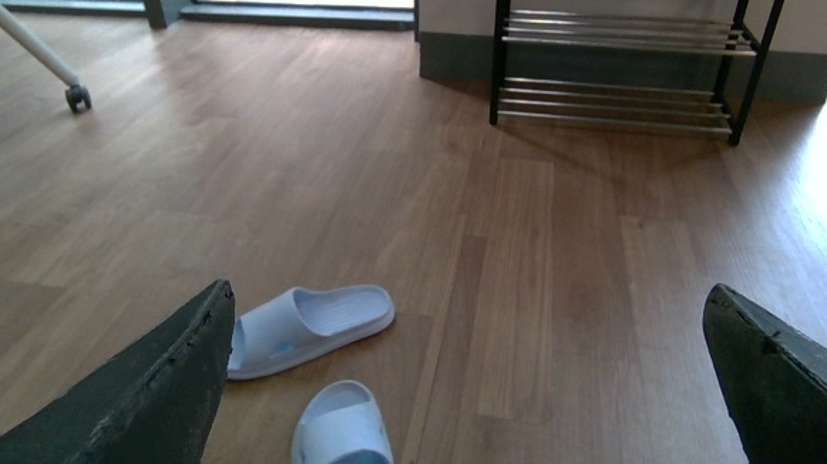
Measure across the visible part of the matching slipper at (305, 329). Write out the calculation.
Actual size ≈ 9.0 cm
Opposite edges: (290, 291), (317, 357)
Size in the image = √((317 - 290)² + (357 - 291)²) = 71 px
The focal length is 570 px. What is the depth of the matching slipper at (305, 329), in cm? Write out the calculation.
Depth = focal length × actual size / size in the image = 570 × 9.0 / 71 = 72.3 cm
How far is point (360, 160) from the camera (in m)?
1.107
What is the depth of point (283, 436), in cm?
63.7
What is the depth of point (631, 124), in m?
1.216
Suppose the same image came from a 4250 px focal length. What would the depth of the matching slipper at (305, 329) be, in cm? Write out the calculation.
Depth = focal length × actual size / size in the image = 4250 × 9.0 / 71 = 538.7 cm
